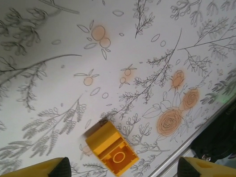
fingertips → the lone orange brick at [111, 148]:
3.0 inches.
